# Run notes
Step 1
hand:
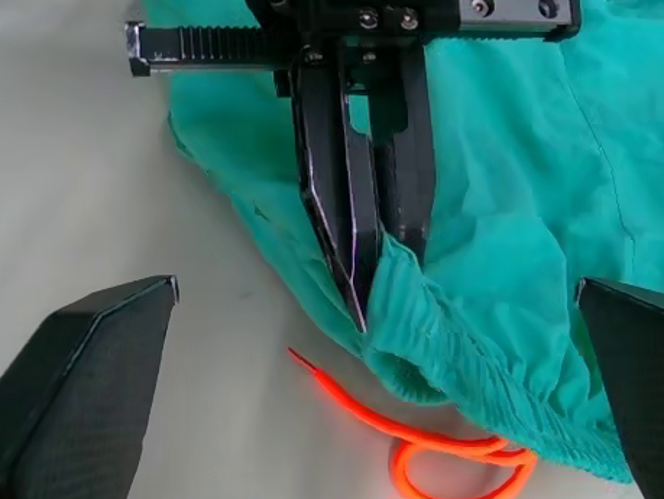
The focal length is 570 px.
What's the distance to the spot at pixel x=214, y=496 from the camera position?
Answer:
16.4 centimeters.
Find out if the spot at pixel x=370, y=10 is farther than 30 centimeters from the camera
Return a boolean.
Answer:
False
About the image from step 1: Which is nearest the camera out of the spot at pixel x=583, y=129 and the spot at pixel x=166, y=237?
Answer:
The spot at pixel x=166, y=237.
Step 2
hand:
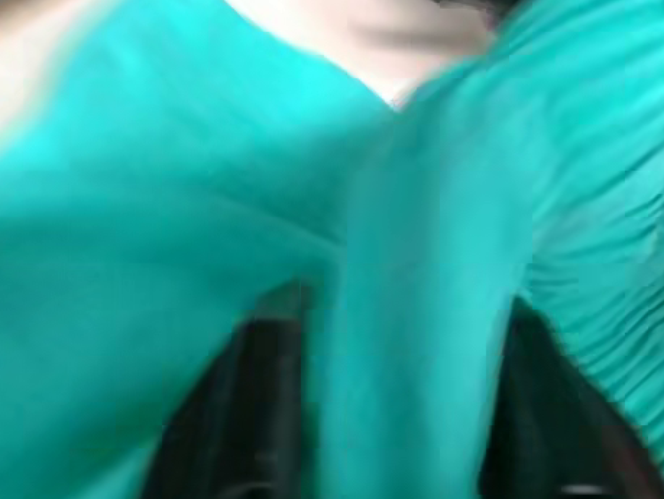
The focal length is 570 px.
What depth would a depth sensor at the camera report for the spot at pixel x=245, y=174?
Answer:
12.6 centimeters.
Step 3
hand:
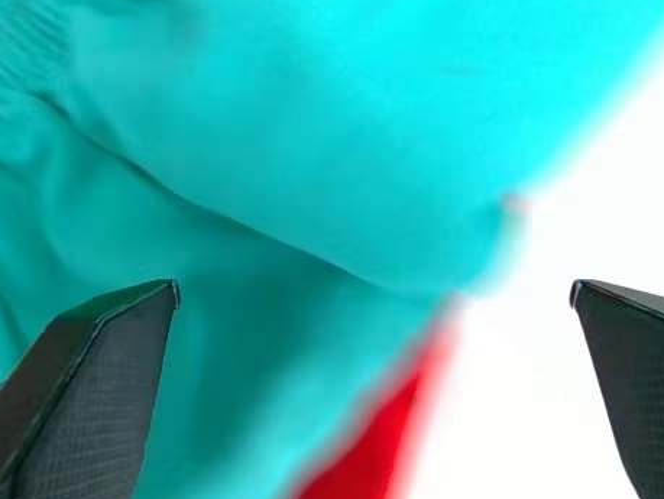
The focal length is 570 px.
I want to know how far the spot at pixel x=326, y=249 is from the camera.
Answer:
10.4 centimeters.
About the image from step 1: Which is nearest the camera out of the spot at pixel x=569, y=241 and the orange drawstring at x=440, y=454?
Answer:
The orange drawstring at x=440, y=454.
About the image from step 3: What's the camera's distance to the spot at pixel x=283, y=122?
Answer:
9.3 centimeters.
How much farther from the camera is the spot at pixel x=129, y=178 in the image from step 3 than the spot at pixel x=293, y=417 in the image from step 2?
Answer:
4.5 centimeters.
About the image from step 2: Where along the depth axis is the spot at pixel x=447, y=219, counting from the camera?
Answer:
6.7 centimeters.
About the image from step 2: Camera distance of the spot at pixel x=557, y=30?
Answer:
7.9 centimeters.
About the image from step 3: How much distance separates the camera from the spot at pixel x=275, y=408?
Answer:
10.6 centimeters.
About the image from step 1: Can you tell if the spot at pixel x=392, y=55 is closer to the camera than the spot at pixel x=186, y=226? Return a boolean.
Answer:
True
